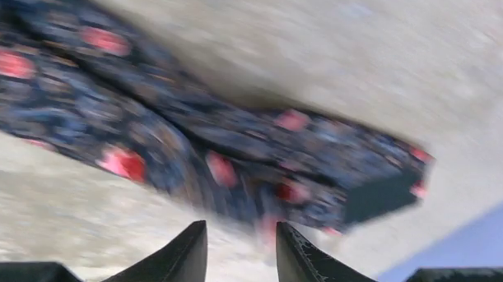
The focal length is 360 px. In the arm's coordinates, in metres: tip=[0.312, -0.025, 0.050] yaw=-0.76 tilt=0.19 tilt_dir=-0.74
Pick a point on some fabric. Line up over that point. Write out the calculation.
Fabric: pixel (15, 56)
Spot straight below the gripper: (223, 152)
Offset right in the picture ~ -0.073 m
Offset up in the picture ~ 0.062 m
Picture right, in the arm's axes = (cos(yaw), sin(yaw)) = (cos(-0.76), sin(-0.76)) = (0.725, -0.689)
Picture up, in the arm's axes = (-sin(yaw), cos(yaw)) = (0.689, 0.725)
Move = offset right * picture right + offset up * picture up = -0.073 * (0.725, -0.689) + 0.062 * (0.689, 0.725) = (-0.010, 0.095) m
Target = tip + move = (0.312, -0.025) + (-0.010, 0.095) = (0.302, 0.070) m
Length of the move = sqrt((-0.010)**2 + 0.095**2) = 0.096 m
Already lined up (within 0.02 m)? 0.096 >= 0.02, so no
